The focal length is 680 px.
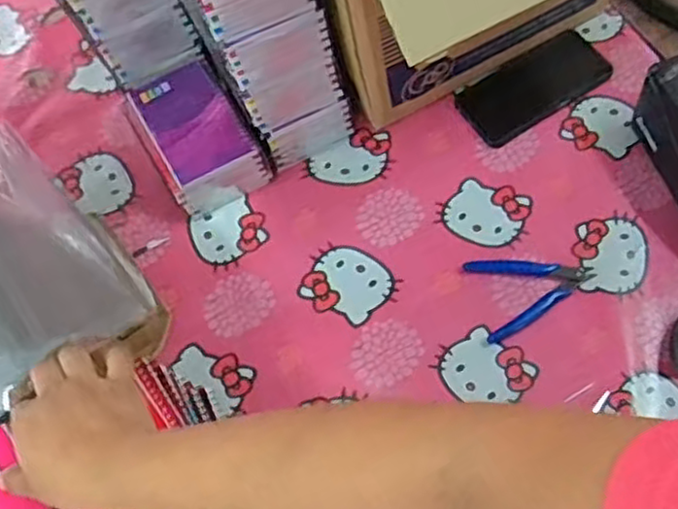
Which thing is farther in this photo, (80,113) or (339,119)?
(80,113)

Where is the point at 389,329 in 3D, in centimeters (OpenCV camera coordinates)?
(5.0, 7.2, 64.3)

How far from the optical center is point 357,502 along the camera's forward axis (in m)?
0.331

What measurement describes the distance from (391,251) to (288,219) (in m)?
0.112

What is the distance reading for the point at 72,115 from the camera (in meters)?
0.810

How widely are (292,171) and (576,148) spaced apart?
0.298m

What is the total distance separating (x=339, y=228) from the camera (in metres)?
0.697

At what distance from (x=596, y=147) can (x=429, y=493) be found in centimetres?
49.6

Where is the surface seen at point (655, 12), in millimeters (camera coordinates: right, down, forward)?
(547, -418, 1143)

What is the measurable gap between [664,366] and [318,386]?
1.043ft

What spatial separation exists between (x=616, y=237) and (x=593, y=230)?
24mm

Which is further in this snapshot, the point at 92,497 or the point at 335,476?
the point at 92,497

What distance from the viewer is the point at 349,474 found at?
0.331 meters

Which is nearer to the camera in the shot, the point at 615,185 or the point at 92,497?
the point at 92,497

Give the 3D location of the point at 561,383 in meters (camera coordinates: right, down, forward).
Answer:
(0.203, 0.117, 0.588)

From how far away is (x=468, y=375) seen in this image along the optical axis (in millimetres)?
609

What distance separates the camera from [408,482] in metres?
0.317

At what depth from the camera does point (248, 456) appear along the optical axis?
1.230ft

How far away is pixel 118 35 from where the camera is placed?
2.289 feet

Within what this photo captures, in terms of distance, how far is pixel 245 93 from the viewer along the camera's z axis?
0.647 meters

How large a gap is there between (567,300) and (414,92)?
0.261 metres

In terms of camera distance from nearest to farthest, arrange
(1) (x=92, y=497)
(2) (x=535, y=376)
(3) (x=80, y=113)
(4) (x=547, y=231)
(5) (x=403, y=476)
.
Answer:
1. (5) (x=403, y=476)
2. (1) (x=92, y=497)
3. (2) (x=535, y=376)
4. (4) (x=547, y=231)
5. (3) (x=80, y=113)

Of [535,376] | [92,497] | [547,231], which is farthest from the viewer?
[547,231]
